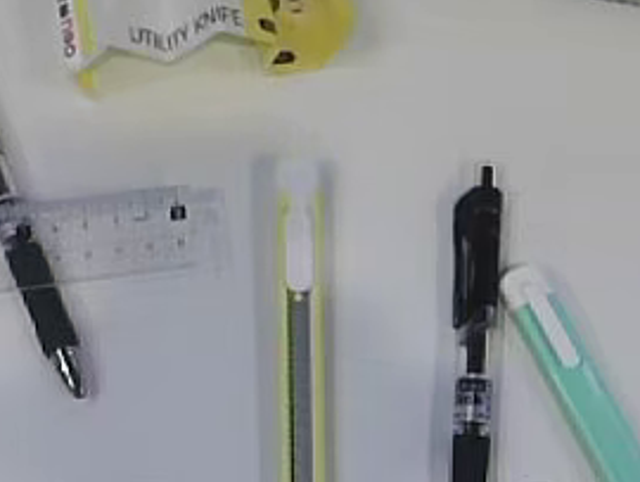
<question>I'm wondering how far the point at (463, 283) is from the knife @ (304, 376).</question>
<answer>6.0 cm</answer>
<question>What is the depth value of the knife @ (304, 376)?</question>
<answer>36.3 cm</answer>
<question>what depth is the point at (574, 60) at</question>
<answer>41.2 cm</answer>
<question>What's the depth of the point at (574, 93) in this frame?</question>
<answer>40.7 cm</answer>
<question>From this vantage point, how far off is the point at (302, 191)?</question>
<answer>38.3 cm</answer>
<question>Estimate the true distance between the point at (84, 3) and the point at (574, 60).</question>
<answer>17.0 cm</answer>
